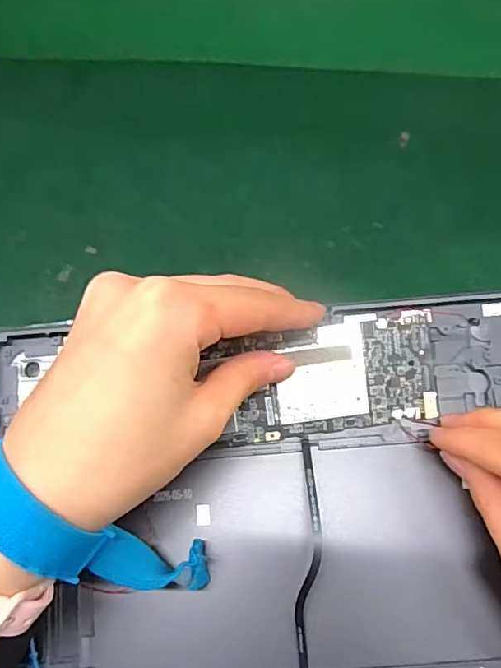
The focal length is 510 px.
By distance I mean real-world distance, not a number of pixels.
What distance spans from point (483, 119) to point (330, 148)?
0.084m

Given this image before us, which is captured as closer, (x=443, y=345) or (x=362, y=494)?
(x=362, y=494)

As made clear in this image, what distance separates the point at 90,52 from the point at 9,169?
85 mm

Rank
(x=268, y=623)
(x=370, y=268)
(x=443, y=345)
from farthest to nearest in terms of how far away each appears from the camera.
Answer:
(x=370, y=268) > (x=443, y=345) > (x=268, y=623)

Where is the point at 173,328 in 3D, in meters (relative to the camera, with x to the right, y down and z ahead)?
(-0.023, 0.001, 0.158)

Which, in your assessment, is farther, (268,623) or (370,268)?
(370,268)

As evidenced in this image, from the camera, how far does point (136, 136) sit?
0.304 metres

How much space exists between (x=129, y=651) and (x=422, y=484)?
0.143 meters

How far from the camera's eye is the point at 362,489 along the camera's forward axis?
0.677 feet

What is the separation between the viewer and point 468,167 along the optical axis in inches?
11.52

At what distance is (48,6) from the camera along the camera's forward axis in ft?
1.200

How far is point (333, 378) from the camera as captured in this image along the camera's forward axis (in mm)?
217

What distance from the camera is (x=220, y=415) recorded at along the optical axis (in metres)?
0.178

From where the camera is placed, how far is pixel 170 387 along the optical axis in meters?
0.159

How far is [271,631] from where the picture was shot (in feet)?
0.618

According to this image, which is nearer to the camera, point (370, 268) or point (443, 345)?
point (443, 345)

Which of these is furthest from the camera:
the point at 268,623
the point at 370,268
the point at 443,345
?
the point at 370,268

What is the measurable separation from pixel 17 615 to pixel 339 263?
214 mm

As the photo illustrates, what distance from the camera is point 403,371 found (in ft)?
0.720

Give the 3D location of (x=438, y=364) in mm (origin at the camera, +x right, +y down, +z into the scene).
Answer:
(84, 16, 227)

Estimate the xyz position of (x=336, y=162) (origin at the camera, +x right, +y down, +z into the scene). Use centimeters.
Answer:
(4.6, -8.3, 29.4)
